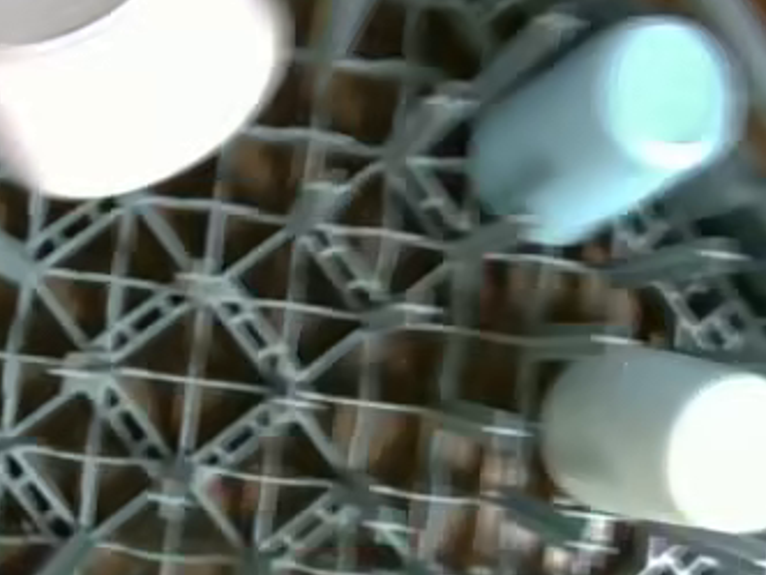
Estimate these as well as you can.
Operator: Guess how far the light blue cup @ [626, 116] is from the lens.
Robot: 262 millimeters
Operator: Length of the light blue cup @ [626, 116] (longest side)?
Robot: 110 millimeters
Operator: Quick one: is the light blue cup @ [626, 116] under 30 millimeters wide? Write 1 for yes and 0 for no.
Robot: 0
